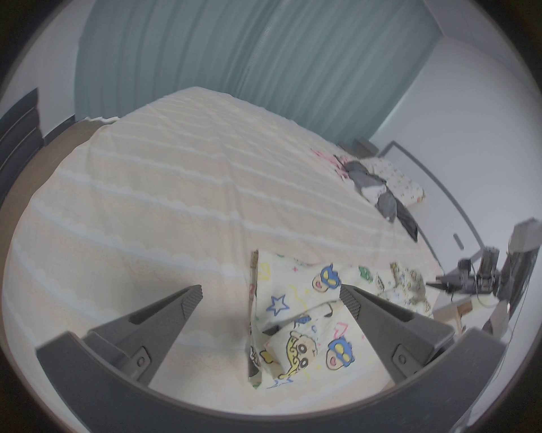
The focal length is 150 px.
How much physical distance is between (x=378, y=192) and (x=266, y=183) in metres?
0.58

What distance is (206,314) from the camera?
0.398 feet

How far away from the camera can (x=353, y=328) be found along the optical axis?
15.2 centimetres

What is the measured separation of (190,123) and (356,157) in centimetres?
169.6

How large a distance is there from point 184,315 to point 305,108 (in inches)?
64.77

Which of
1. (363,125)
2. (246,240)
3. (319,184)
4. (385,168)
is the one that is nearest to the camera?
(246,240)

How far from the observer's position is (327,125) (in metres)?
1.39

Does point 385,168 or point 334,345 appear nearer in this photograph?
point 334,345

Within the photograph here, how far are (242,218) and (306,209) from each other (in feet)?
0.51

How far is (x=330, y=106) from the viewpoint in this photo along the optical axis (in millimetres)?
1208

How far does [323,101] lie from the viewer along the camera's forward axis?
1165mm

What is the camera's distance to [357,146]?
5.406 feet

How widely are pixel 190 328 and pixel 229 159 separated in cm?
30.7

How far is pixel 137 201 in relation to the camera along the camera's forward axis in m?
0.15

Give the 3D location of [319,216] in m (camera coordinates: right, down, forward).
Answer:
(0.110, -0.001, 0.320)

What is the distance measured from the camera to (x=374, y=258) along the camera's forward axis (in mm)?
325

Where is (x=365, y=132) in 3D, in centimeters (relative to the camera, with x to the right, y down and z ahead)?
(125.2, -109.7, 153.6)

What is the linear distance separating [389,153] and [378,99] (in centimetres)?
66.0

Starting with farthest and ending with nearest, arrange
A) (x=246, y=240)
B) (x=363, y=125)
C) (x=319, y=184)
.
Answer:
(x=363, y=125) > (x=319, y=184) > (x=246, y=240)

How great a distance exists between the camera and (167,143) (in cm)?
25.4

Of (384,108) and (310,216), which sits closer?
(310,216)

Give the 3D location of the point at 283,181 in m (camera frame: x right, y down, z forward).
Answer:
(0.032, -0.083, 0.344)

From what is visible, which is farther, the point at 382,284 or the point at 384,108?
the point at 384,108
